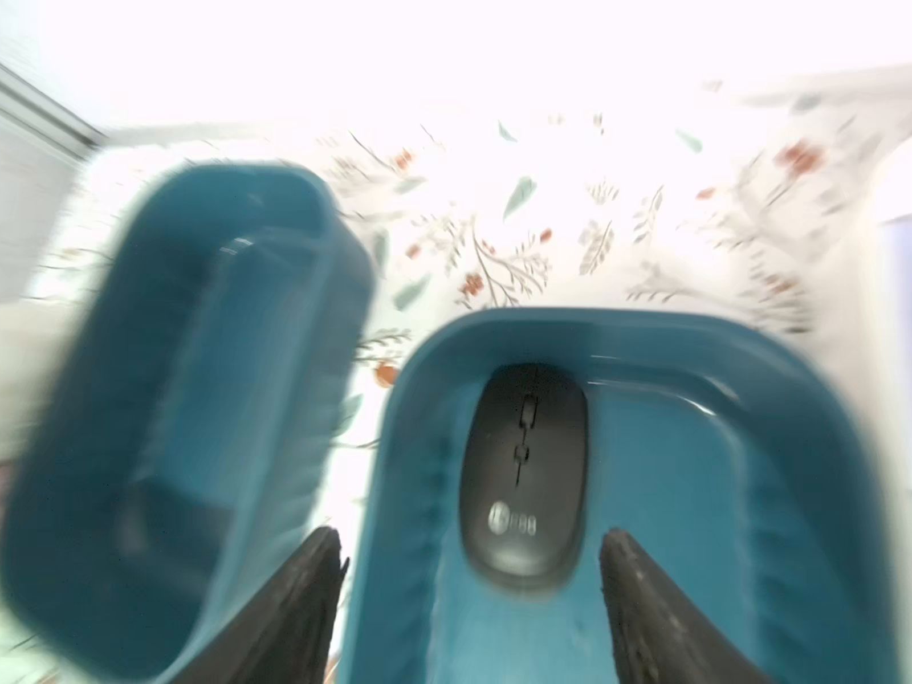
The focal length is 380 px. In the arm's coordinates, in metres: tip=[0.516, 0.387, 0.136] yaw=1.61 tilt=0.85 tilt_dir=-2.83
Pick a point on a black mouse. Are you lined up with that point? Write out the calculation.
Black mouse: at (522, 473)
Where the gripper would land if lowered vertically: (529, 523)
Offset right in the picture ≈ -0.002 m
Offset up in the picture ≈ 0.020 m
Picture right, in the arm's axes = (cos(yaw), sin(yaw)) = (cos(1.61), sin(1.61)) = (-0.039, 0.999)
Picture up, in the arm's axes = (-sin(yaw), cos(yaw)) = (-0.999, -0.039)
Move = offset right × picture right + offset up × picture up = -0.002 × (-0.039, 0.999) + 0.020 × (-0.999, -0.039) = (-0.020, -0.003) m
New position = tip + move = (0.516, 0.387) + (-0.020, -0.003) = (0.496, 0.384) m
Distance to move = √((-0.020)² + (-0.003)²) = 0.02022 m
Lined up (within 0.02 m)? 0.02022 ≥ 0.02, so no
